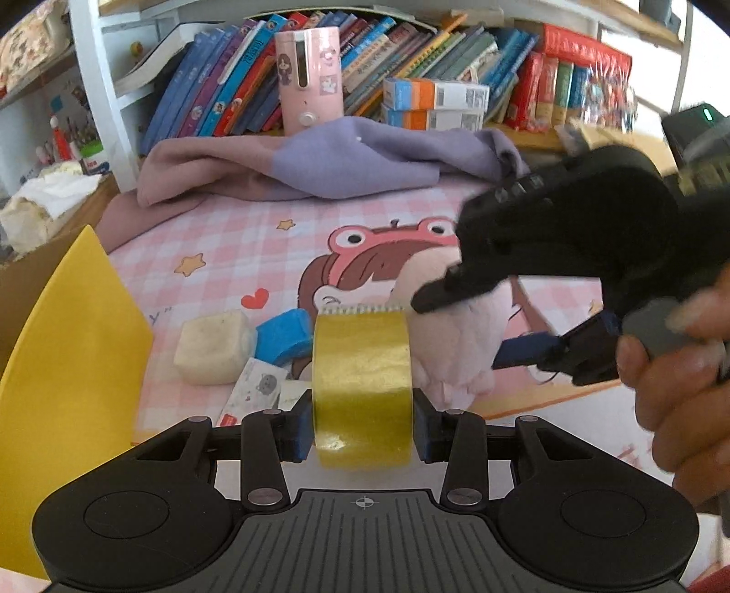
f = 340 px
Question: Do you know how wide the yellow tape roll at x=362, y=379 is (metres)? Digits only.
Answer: 0.039

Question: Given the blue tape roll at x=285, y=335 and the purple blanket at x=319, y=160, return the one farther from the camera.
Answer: purple blanket

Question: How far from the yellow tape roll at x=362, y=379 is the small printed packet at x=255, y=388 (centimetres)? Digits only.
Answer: 10.0

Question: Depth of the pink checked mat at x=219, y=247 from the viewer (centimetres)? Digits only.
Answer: 33.1

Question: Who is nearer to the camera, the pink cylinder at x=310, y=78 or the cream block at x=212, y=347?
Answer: cream block

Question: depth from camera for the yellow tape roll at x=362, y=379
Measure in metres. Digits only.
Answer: 0.131

